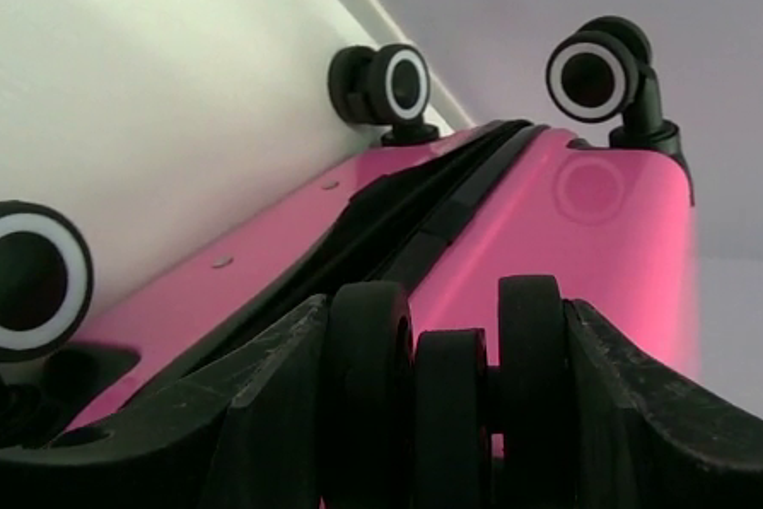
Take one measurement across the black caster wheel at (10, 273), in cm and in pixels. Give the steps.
True span ~ 4.6 cm
Edge pixels: (10, 202), (10, 361)
Apparent span = 361 - 202 = 159 px
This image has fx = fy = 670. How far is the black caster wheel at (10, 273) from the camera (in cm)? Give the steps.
Depth = focal length * true span / apparent span = 670 * 4.6 / 159 = 19.4 cm
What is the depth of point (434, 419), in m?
0.117
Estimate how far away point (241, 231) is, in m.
0.335
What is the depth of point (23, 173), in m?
0.259
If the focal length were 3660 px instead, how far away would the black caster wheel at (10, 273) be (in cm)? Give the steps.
Depth = focal length * true span / apparent span = 3660 * 4.6 / 159 = 105.9 cm
